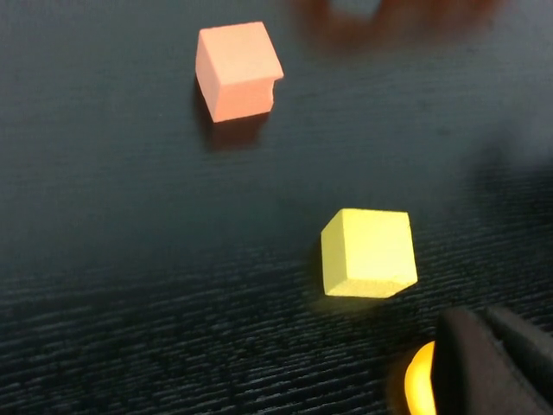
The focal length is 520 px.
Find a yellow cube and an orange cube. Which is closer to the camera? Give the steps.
Yellow cube: at (369, 252), depth ≈ 25.7 cm
Orange cube: at (235, 70), depth ≈ 28.5 cm
Comparison: 25.7 < 28.5
Answer: yellow cube
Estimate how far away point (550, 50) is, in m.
0.40
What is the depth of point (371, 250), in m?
0.26
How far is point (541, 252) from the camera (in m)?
0.32
